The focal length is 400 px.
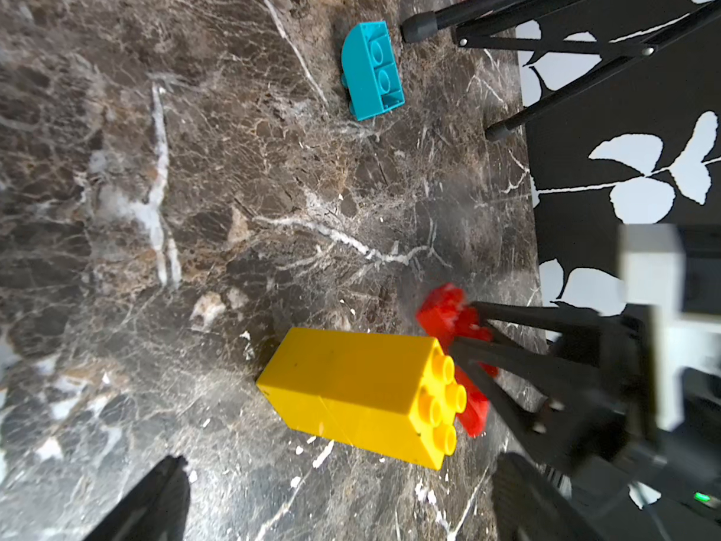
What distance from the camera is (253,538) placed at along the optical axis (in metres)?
0.174

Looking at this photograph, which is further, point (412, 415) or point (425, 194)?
point (425, 194)

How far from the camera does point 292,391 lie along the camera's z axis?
16.5 centimetres

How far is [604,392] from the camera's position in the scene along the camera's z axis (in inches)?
8.45

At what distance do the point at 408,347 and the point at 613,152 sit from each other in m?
0.669

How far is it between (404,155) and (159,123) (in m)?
0.197

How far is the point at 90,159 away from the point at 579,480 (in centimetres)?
26.7

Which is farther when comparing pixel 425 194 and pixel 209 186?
pixel 425 194

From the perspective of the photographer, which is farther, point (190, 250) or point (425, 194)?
point (425, 194)

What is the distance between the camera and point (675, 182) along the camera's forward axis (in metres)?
0.623

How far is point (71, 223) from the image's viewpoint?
0.119m

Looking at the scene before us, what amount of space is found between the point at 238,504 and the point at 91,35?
175 mm

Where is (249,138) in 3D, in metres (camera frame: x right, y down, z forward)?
(-0.052, -0.058, 0.179)

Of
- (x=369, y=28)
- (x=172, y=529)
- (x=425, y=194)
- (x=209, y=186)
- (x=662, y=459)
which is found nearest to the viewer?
(x=172, y=529)

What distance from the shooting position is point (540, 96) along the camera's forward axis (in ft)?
2.314

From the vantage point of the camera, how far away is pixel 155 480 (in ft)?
0.275

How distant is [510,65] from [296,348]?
57.9 centimetres

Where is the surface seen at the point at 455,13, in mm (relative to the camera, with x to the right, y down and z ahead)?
(71, -182, 295)

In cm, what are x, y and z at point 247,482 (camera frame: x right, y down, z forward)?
(-4.9, 8.4, 17.3)

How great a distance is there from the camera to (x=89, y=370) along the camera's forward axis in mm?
123

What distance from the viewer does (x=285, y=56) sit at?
0.655 feet

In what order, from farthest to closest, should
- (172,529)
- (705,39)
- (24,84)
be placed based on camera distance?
(705,39) > (24,84) > (172,529)

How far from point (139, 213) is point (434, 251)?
24.8 centimetres
